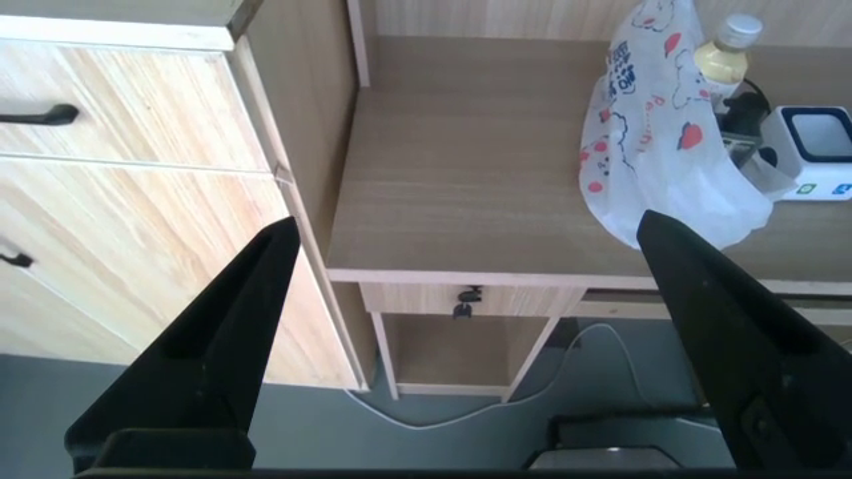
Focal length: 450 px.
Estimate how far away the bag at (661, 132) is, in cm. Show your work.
True size ≈ 14.8 cm
Opposite edges: (581, 164), (712, 113)
Apparent size = √((712 - 581)² + (164 - 113)²) = 141 px
Depth = focal length · true size / apparent size = 450 · 14.8 / 141 = 47.2 cm
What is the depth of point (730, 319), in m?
0.090
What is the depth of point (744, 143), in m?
0.487
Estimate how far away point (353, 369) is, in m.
0.921
